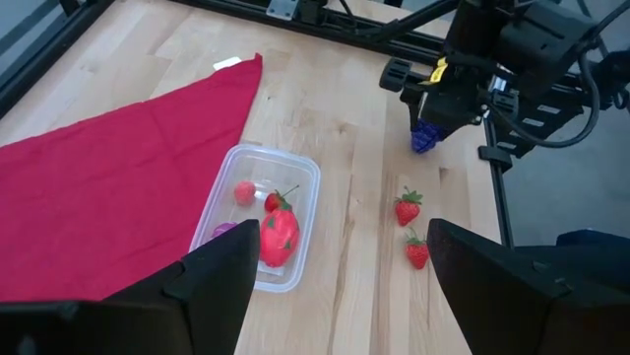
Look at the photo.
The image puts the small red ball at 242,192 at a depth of 407 mm.
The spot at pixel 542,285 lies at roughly 61 mm from the camera.
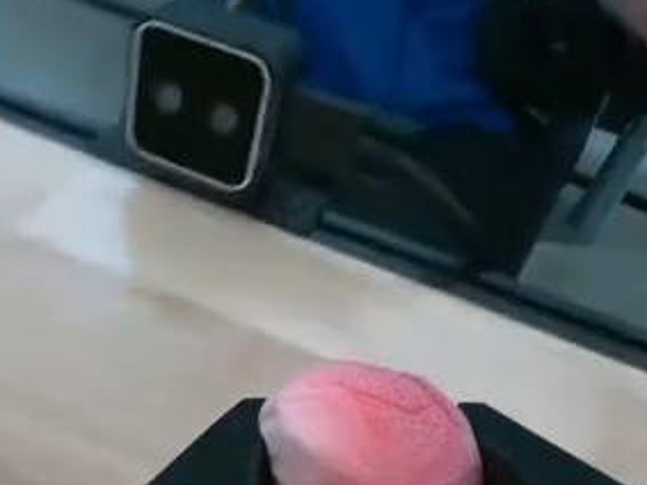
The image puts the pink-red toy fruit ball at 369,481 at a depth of 83 mm.
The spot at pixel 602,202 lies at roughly 899 mm from the camera.
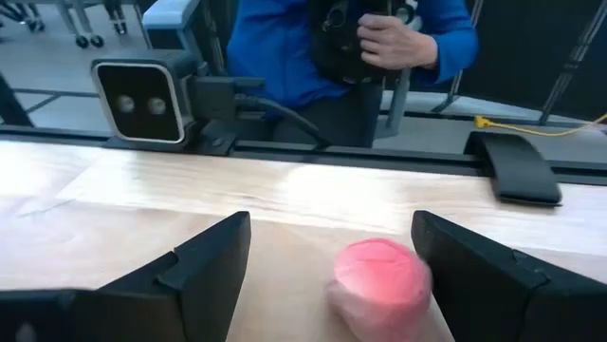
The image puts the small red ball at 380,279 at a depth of 84 mm.
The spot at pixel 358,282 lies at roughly 85 mm from the camera.
